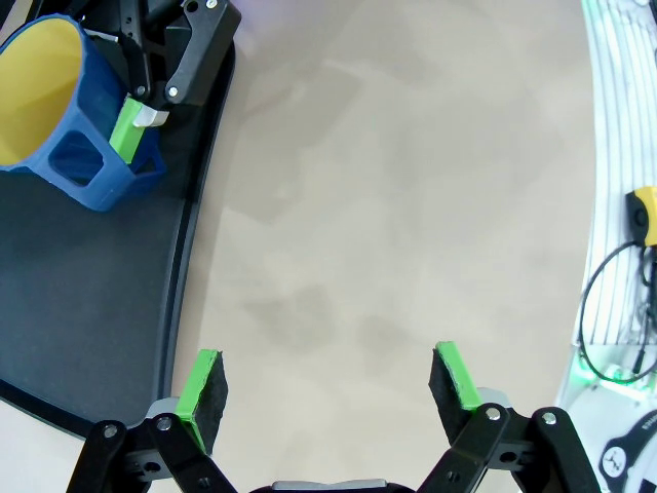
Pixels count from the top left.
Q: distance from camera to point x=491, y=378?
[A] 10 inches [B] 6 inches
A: [A]
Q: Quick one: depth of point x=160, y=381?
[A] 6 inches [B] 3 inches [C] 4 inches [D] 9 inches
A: [D]
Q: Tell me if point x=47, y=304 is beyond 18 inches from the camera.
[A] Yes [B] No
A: [B]
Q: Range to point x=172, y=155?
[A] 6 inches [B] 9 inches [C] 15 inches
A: [B]
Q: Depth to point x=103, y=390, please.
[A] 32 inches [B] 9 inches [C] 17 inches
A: [B]
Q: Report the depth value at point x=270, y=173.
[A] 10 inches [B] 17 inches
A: [A]
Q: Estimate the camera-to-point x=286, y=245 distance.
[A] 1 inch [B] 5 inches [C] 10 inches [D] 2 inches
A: [C]
